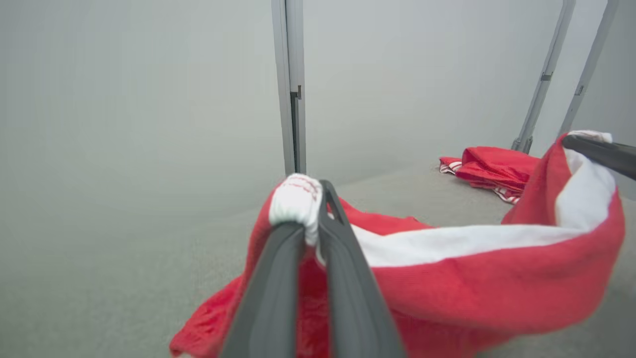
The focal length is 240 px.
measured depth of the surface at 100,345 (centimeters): 20.0
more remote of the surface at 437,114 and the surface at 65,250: surface at 437,114
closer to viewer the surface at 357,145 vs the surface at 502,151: surface at 502,151
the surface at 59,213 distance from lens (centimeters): 50.4
